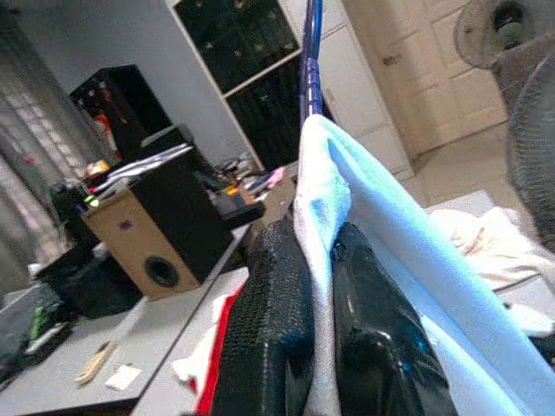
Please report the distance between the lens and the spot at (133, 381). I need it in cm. 74.5 cm
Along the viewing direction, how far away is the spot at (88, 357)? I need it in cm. 94.2 cm
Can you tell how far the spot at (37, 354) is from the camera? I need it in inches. 42.8 in
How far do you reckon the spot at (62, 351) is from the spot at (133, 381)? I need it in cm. 48.7 cm
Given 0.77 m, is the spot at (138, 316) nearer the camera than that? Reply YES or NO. NO
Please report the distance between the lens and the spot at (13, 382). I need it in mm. 1050 mm
